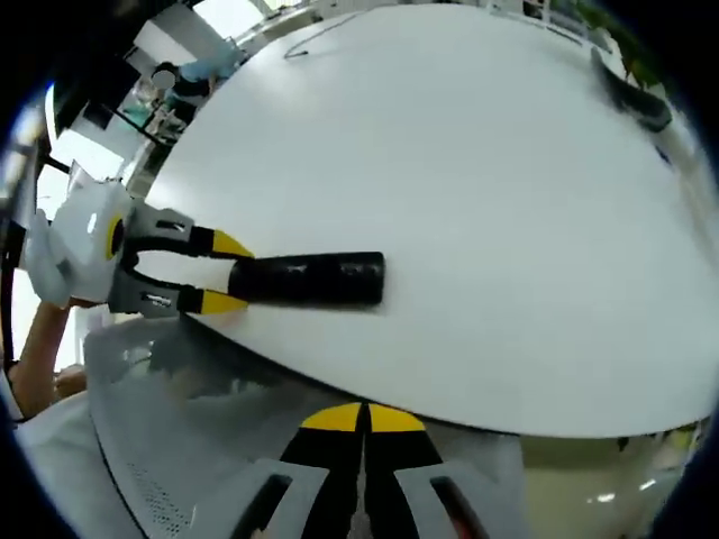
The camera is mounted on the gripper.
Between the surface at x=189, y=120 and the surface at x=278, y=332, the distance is 2.28m.
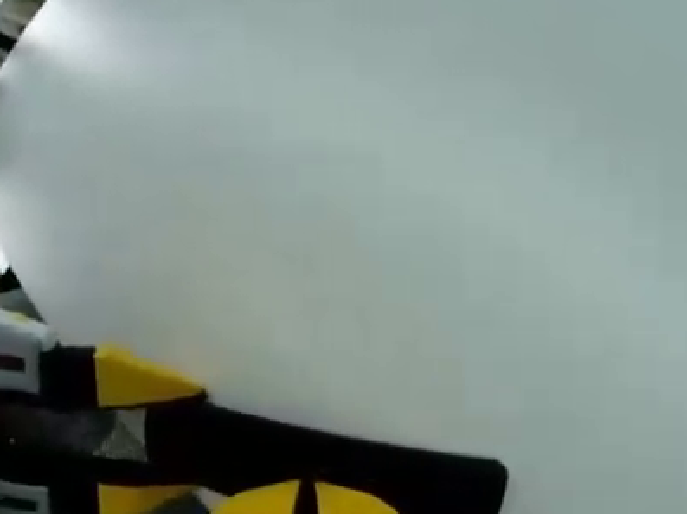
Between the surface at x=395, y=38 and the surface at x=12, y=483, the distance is 0.26m.
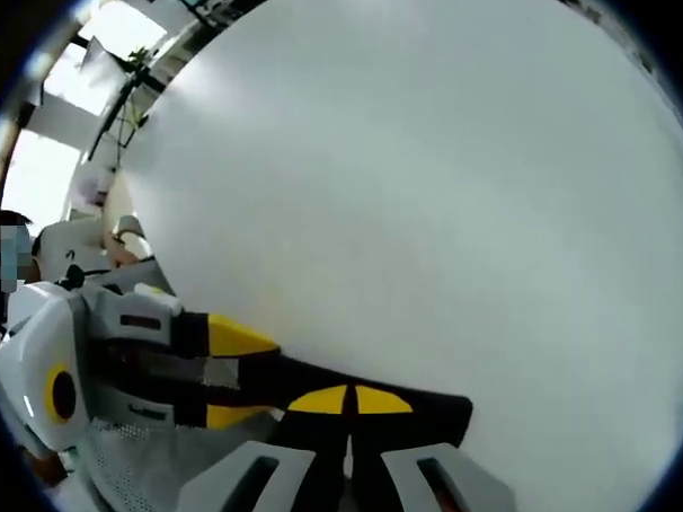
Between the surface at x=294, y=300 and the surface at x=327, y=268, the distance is 0.03m.
